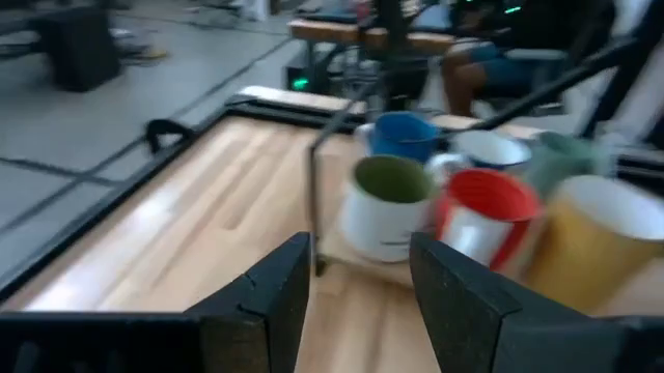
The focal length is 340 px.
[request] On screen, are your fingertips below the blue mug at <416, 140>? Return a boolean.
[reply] true
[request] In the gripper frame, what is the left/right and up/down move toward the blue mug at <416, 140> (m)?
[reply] right by 0.088, down by 0.027
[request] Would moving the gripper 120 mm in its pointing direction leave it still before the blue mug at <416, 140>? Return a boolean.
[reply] true
